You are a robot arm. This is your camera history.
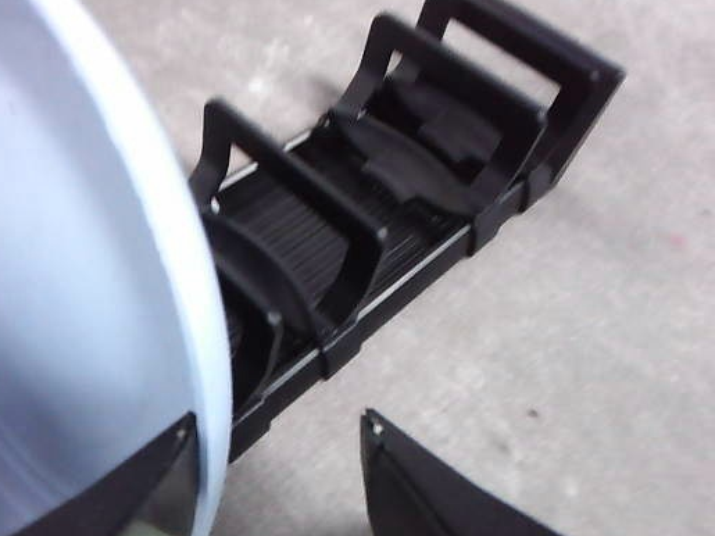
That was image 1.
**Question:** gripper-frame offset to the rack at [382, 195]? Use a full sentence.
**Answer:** Your fingertips get to the rack at [382, 195] if you move the hand 5.6 cm right, 0.6 cm up and 23.6 cm forward.

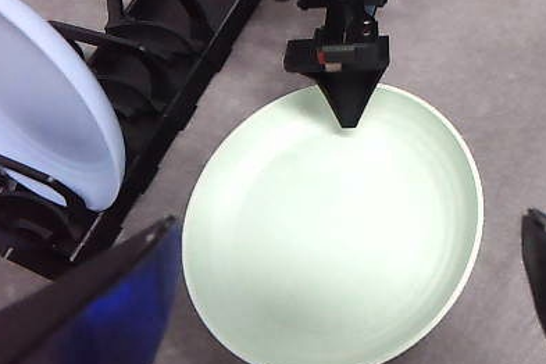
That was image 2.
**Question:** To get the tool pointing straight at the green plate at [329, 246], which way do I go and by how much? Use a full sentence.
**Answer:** Depth aside, aligning with the green plate at [329, 246] needs a move of 1.5 cm left and 16.3 cm down.

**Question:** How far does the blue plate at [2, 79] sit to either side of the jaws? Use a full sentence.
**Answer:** Compared with the fingertips, the blue plate at [2, 79] sits off to the side by 25.3 cm left.

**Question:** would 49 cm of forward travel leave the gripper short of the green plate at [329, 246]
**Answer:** No

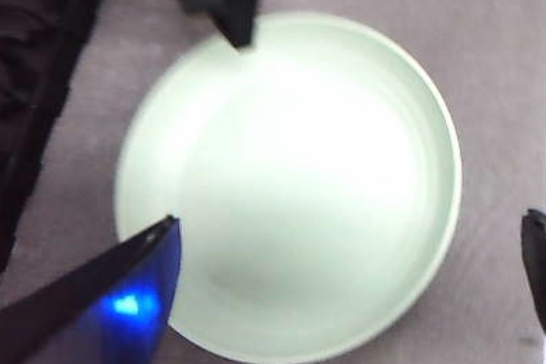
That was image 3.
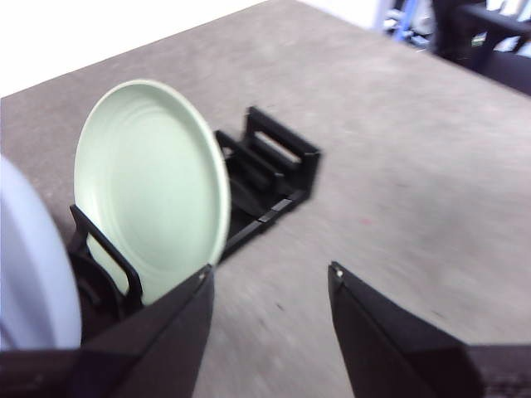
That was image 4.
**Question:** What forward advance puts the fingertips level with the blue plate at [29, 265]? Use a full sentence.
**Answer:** The forward distance from the fingertips along the tool axis to the blue plate at [29, 265] is 6.8 cm.

